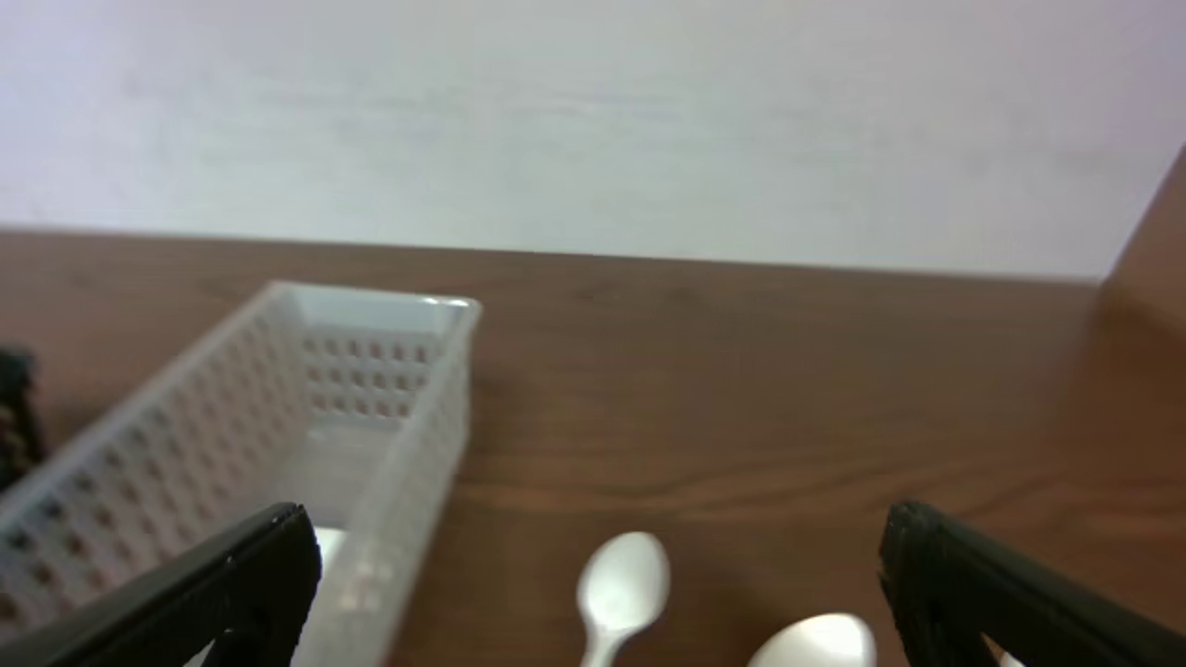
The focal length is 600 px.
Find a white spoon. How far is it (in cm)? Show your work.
Position in the image: (623, 577)
Endpoints: (579, 599), (666, 599)
Size in pixels = 666 - 579 = 87 px
Real size: about 4.1 cm
Distance from the camera = focal length * real size / size in pixels = 600 * 4.1 / 87 = 28.3 cm
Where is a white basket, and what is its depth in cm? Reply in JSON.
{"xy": [306, 410], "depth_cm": 36.3}
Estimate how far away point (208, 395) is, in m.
0.30
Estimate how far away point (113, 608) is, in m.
0.06
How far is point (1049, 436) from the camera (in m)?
0.40
